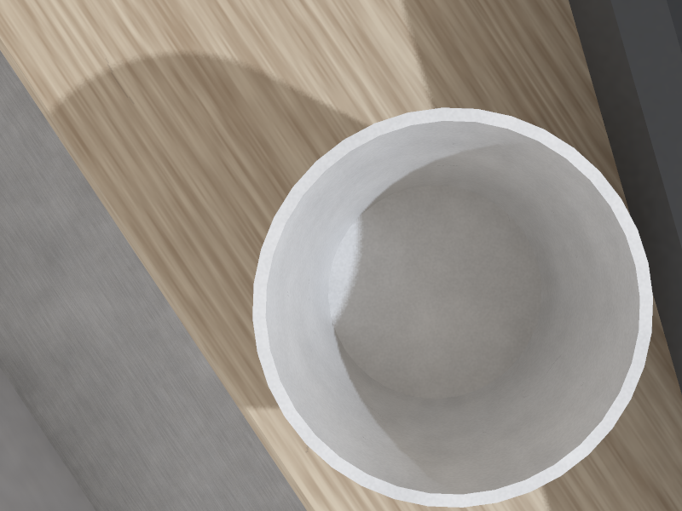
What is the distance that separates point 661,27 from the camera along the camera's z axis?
0.510m

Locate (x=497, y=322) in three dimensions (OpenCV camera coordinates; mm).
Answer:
(43, 18, 583)

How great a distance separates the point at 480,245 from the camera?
582 mm

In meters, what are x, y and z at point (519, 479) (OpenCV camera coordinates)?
(0.041, 0.052, 0.492)

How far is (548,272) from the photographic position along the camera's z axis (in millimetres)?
573

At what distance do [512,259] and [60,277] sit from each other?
91.8cm

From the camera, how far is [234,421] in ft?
4.824

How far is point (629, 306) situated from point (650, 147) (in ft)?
0.138

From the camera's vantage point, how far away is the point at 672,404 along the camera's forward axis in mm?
587

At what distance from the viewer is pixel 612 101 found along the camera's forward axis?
557 millimetres

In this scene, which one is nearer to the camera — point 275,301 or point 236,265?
point 275,301

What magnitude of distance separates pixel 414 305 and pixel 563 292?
0.045 meters

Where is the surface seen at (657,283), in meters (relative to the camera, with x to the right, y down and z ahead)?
(0.085, 0.007, 0.571)

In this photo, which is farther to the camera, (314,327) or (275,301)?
(314,327)

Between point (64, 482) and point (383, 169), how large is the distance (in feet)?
3.059

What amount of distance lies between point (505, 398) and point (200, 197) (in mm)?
101

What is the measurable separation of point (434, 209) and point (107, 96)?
0.095 meters

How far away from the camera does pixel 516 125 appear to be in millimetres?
489

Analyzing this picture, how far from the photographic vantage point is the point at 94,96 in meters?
0.586

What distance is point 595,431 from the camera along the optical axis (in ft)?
1.608

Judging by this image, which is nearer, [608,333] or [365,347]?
[608,333]
